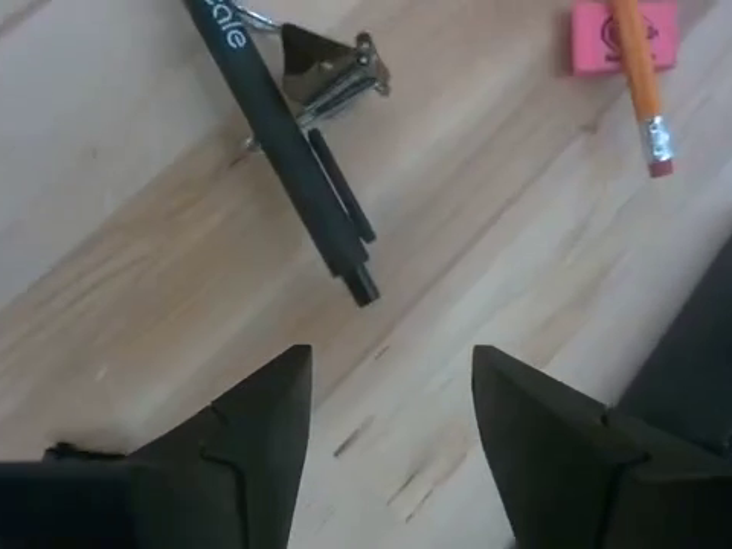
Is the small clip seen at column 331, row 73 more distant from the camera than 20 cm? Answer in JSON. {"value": false}
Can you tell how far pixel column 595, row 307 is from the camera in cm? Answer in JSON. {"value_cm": 18.4}
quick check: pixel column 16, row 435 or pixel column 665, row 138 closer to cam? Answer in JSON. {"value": "pixel column 16, row 435"}
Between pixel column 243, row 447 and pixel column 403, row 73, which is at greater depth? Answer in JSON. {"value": "pixel column 403, row 73"}
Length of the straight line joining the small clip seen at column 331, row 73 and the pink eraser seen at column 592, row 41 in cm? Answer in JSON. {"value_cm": 10.1}
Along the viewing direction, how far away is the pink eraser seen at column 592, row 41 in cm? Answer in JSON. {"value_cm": 16.0}
